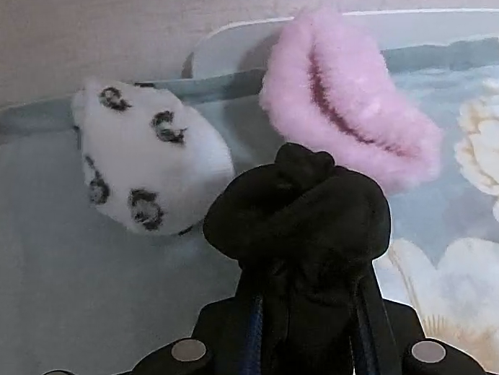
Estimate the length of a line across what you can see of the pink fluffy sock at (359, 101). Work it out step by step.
True span ≈ 6.5 cm
Edges: (269, 53), (441, 145)
Span in the image = √((441 - 269)² + (145 - 53)²) = 195 px
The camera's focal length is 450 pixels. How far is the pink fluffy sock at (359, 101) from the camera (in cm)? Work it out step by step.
Distance from the camera = focal length · true span / span in the image = 450 · 6.5 / 195 = 15.0 cm
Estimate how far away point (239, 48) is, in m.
0.168
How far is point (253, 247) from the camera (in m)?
0.112
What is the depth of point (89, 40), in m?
0.143
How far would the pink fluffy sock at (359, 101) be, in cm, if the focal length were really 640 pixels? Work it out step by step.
Distance from the camera = focal length · true span / span in the image = 640 · 6.5 / 195 = 21.3 cm
